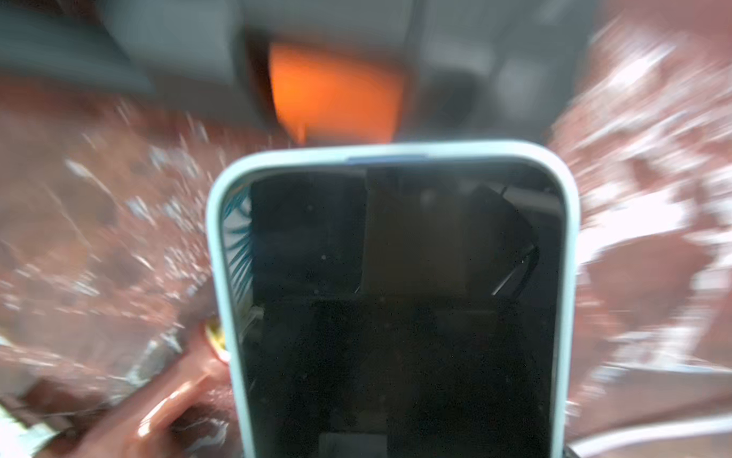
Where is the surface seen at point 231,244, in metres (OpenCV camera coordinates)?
(-0.028, 0.003, 0.078)

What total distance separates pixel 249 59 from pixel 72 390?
0.163 meters

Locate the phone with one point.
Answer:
(401, 327)

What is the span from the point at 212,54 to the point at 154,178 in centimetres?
9.3

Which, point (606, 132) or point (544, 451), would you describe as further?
point (606, 132)

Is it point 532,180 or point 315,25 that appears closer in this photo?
point 532,180

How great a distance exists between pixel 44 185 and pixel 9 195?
14 mm

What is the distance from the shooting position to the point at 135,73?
0.393 ft

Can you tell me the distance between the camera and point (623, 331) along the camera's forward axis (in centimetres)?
16.9

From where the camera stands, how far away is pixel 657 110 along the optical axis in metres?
0.170

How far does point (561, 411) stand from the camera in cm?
7.6

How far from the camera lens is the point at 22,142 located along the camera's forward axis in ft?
0.558

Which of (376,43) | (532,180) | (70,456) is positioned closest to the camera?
(532,180)

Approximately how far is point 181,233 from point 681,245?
0.244 meters

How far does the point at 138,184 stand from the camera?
170 millimetres

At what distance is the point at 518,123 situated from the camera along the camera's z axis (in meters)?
0.099

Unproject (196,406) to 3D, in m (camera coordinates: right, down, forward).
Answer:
(-0.077, 0.077, 0.168)

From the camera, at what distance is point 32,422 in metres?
0.156
